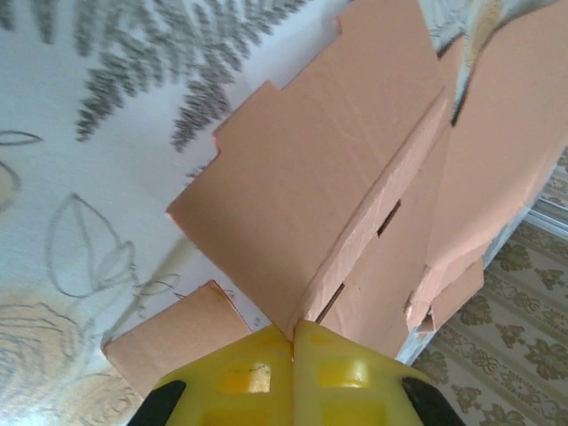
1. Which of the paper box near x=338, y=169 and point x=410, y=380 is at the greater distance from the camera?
paper box near x=338, y=169
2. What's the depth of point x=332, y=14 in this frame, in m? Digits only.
0.087
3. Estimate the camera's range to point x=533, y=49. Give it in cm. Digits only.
18.6
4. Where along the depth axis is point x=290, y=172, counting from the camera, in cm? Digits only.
9.3
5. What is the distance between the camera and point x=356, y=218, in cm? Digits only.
11.2
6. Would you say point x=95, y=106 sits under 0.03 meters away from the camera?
no
